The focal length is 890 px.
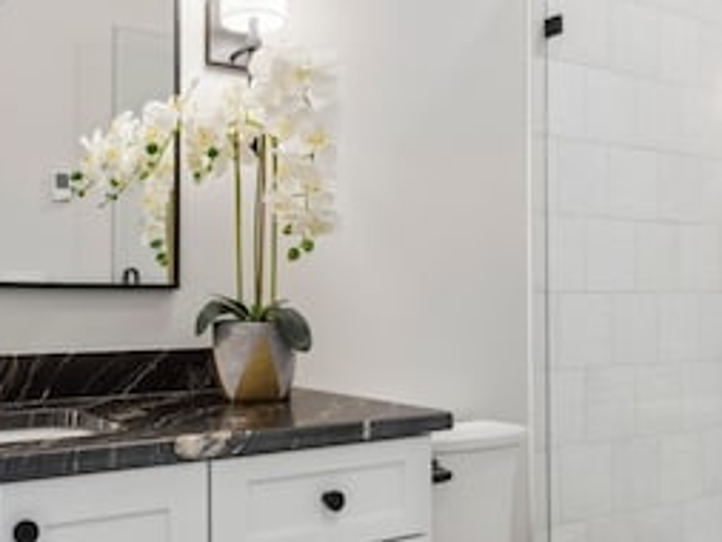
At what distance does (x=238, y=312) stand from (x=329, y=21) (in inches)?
31.2

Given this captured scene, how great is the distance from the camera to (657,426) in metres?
2.51

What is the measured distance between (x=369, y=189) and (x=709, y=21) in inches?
39.5

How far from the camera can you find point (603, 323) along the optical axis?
99.5 inches

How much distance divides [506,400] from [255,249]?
88 cm

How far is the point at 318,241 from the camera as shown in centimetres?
212

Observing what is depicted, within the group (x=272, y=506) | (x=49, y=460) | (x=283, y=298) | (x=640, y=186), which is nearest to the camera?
(x=49, y=460)

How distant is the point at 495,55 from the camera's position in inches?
97.2

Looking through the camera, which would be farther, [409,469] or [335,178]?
[335,178]

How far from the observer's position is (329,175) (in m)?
2.17

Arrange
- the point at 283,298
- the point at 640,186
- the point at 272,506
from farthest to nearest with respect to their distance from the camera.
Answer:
the point at 640,186
the point at 283,298
the point at 272,506

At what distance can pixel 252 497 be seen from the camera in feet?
4.43

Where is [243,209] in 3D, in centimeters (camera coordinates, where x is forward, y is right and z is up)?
(201, -27, 14)

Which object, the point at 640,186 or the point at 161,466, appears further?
the point at 640,186

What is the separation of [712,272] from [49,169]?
1.70 m

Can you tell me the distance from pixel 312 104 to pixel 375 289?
555 mm

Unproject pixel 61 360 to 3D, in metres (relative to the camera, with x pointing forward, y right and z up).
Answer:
(1.72, -0.60, -0.18)

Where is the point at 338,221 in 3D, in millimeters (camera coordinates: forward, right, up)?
(2132, -60, 116)

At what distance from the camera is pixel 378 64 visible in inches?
87.8

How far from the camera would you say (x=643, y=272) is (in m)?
2.54

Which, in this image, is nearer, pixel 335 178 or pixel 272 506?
pixel 272 506

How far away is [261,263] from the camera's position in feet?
6.03

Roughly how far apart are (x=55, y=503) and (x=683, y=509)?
1.85 m
